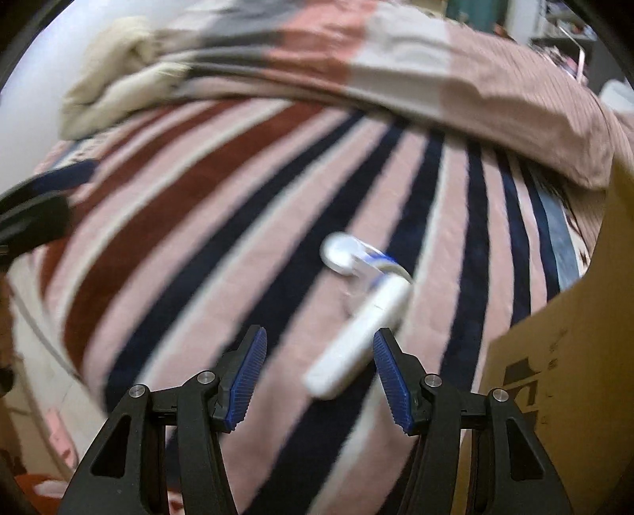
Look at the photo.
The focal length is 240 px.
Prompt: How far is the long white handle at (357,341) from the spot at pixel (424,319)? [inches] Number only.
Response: 2.8

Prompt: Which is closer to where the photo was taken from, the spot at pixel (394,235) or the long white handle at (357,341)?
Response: long white handle at (357,341)

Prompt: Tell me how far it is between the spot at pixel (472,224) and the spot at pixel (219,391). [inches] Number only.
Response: 10.4

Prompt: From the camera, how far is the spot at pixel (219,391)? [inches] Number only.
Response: 2.8

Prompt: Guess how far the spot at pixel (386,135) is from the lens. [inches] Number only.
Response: 12.3

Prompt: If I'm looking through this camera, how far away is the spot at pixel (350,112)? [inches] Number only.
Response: 13.8

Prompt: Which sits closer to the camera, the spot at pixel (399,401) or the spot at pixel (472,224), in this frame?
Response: spot at pixel (399,401)

